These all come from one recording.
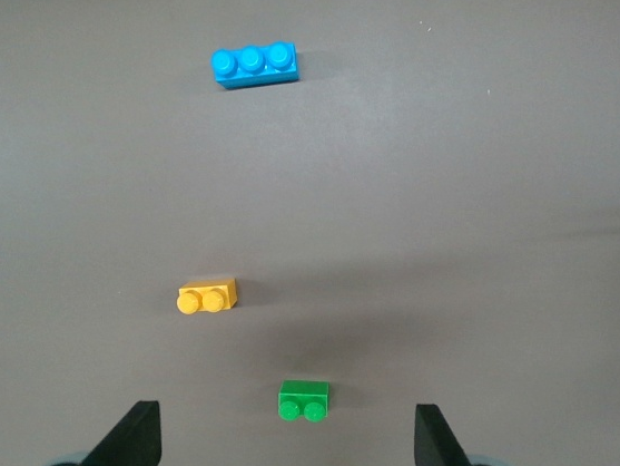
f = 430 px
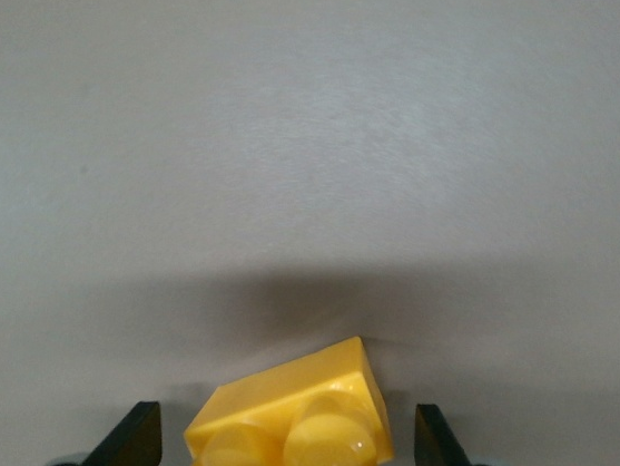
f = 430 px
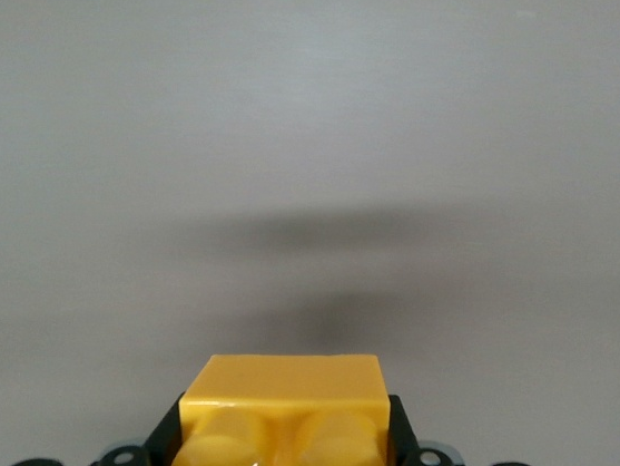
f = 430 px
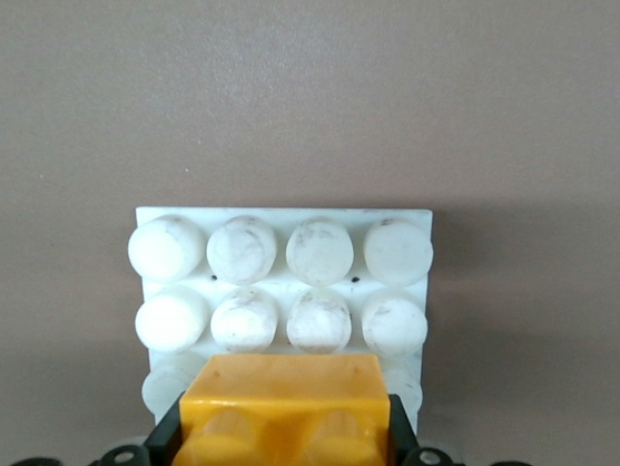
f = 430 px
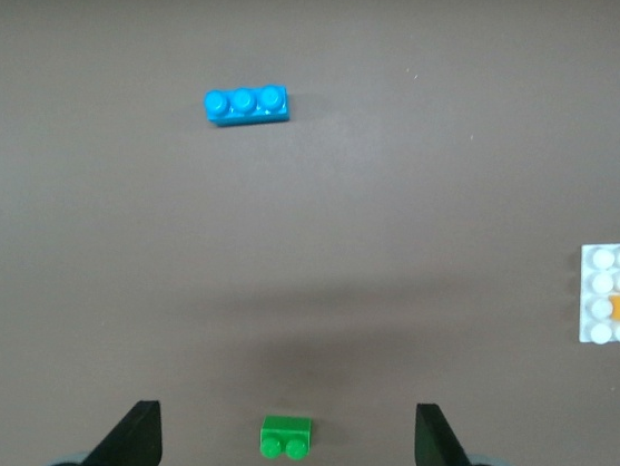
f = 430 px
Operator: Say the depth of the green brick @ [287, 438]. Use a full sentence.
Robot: The depth of the green brick @ [287, 438] is 531 millimetres.
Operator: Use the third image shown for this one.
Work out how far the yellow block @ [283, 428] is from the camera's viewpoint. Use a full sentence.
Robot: The camera sees the yellow block @ [283, 428] at a depth of 128 millimetres.
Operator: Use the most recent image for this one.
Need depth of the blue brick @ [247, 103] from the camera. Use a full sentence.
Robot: Measured from the camera, the blue brick @ [247, 103] is 497 millimetres away.
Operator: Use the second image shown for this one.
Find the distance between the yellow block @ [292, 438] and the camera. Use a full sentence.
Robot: The z-distance from the camera to the yellow block @ [292, 438] is 118 millimetres.
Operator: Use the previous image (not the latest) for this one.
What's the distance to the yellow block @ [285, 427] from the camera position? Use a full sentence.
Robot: The picture puts the yellow block @ [285, 427] at a depth of 124 millimetres.
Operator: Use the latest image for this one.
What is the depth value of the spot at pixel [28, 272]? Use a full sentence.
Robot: Relative to the camera, the spot at pixel [28, 272] sits at a depth of 574 millimetres.
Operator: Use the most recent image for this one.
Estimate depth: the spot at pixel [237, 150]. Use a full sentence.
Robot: In camera coordinates, the spot at pixel [237, 150] has a depth of 552 millimetres.
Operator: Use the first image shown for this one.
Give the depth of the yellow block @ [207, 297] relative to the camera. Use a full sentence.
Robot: The depth of the yellow block @ [207, 297] is 520 millimetres.
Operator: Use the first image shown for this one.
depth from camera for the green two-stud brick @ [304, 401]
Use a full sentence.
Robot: Looking through the camera, the green two-stud brick @ [304, 401] is about 539 millimetres away.
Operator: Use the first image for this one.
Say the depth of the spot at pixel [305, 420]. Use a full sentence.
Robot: Relative to the camera, the spot at pixel [305, 420] sits at a depth of 588 millimetres.
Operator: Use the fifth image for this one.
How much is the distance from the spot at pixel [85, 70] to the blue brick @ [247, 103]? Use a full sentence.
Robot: A straight line from the spot at pixel [85, 70] to the blue brick @ [247, 103] would be 226 millimetres long.
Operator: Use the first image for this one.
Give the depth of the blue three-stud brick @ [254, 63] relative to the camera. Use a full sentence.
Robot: Judging by eye, the blue three-stud brick @ [254, 63] is 484 millimetres from the camera.
